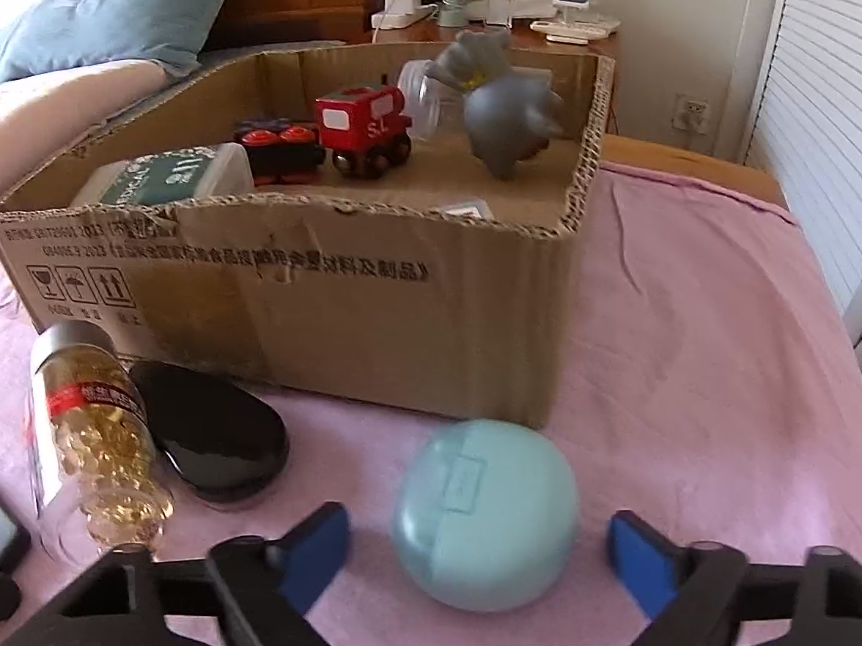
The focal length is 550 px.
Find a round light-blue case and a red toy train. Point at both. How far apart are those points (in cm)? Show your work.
Round light-blue case: pixel (488, 510), depth ≈ 12.6 cm
Red toy train: pixel (361, 127), depth ≈ 24.8 cm
Offset across the image ≈ 17.3 cm
Depth offset = 24.8 − 12.6 = 12.2 cm
Total distance = √(offset across the image² + depth offset²) = √(17.3² + 12.2²) = 21.2 cm
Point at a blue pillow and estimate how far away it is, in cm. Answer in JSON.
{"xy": [150, 7], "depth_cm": 68.1}
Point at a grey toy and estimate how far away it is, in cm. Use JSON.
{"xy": [508, 110], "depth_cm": 23.7}
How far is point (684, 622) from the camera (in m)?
0.067
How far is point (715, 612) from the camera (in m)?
0.069
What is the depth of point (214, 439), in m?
0.165
